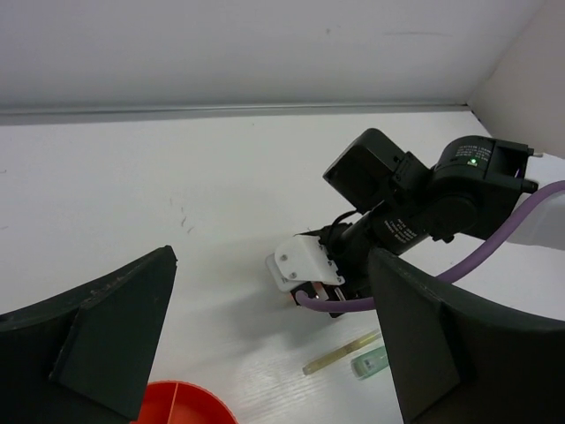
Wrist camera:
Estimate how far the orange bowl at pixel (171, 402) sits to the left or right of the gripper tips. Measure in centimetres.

Left 9.6 cm

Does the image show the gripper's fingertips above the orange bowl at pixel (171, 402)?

Yes

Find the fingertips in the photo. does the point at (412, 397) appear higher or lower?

Lower

